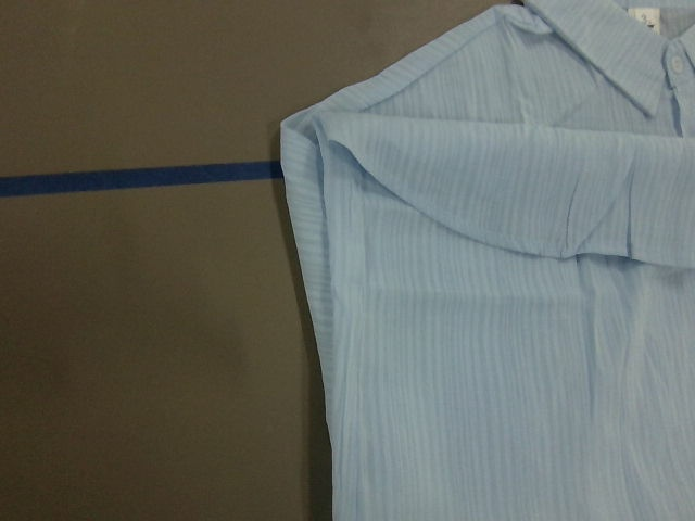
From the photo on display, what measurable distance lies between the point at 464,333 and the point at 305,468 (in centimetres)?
10.9

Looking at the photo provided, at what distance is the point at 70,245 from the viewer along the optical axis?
0.241 metres

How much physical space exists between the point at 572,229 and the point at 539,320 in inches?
2.38

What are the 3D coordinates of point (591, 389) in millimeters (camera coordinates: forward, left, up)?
(292, -140, -73)

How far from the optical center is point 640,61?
337 millimetres

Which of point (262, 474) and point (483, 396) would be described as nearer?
point (262, 474)

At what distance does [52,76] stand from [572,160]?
28.8 cm

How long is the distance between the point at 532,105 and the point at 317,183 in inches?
5.87

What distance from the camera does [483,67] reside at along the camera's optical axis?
1.013ft

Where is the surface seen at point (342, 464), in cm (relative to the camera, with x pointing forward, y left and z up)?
(25.0, 0.3, -9.9)

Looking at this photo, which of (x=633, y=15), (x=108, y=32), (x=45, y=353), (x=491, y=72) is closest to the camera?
(x=45, y=353)

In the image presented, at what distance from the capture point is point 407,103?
0.294 metres

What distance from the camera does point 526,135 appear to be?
11.67 inches

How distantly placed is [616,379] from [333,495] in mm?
178

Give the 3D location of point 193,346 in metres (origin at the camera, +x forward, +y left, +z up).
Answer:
(0.248, 0.076, -0.041)

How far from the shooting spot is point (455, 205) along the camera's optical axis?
0.942 feet

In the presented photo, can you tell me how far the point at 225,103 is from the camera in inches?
10.55

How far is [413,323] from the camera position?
271 mm

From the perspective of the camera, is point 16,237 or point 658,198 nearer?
point 16,237

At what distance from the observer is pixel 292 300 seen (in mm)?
263

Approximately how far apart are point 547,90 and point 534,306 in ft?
0.452

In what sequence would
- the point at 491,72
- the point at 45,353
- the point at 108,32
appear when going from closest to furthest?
the point at 45,353 → the point at 108,32 → the point at 491,72

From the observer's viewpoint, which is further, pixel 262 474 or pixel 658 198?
pixel 658 198
